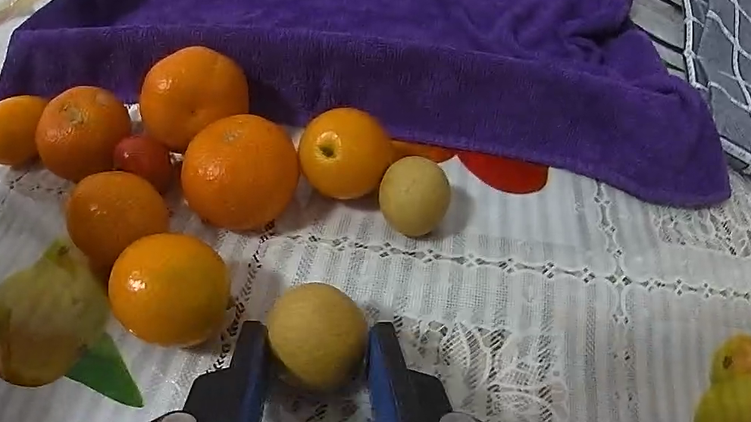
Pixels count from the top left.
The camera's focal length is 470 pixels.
Q: How far apart are the pale yellow fruit located at (414, 186) and the small red fruit located at (141, 155) in real space, point to point? [inches] Digits only.
A: 3.8
Q: How far does the small red fruit located at (141, 155) lie from the point of view of this shot? [inches] Digits only.
A: 6.3
Q: Camera-wise, the purple towel located at (347, 20) or the pale yellow fruit located at (414, 186), which is closer?
A: pale yellow fruit
Q: Measure the width of the pale yellow fruit located at (414, 186) from the image. [inches] Digits only.
A: 0.9
